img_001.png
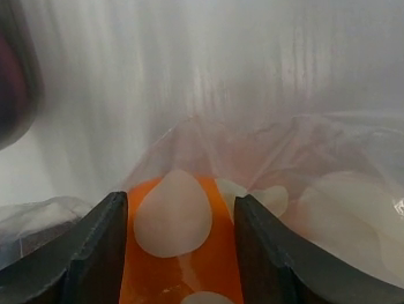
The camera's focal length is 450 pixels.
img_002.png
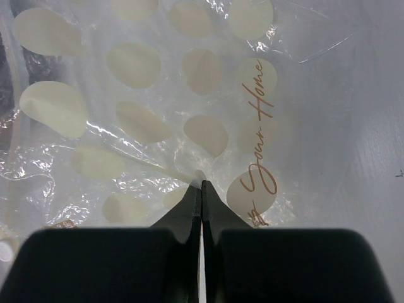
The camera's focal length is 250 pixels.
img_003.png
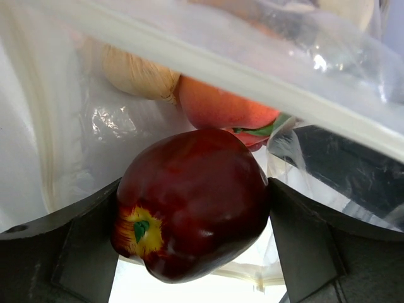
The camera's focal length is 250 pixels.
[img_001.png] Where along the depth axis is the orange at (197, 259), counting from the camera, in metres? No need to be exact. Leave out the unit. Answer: 0.15
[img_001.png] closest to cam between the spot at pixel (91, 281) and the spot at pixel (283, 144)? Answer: spot at pixel (91, 281)
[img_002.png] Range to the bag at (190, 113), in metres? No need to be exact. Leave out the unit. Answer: 0.17
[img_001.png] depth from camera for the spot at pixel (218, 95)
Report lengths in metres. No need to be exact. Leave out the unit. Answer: 0.19
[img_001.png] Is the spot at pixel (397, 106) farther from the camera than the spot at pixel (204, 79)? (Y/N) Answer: N
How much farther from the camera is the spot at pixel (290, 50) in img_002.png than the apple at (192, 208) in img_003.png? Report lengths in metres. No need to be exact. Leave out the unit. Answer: 0.07
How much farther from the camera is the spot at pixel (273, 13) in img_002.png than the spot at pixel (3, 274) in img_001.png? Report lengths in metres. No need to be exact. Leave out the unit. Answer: 0.08
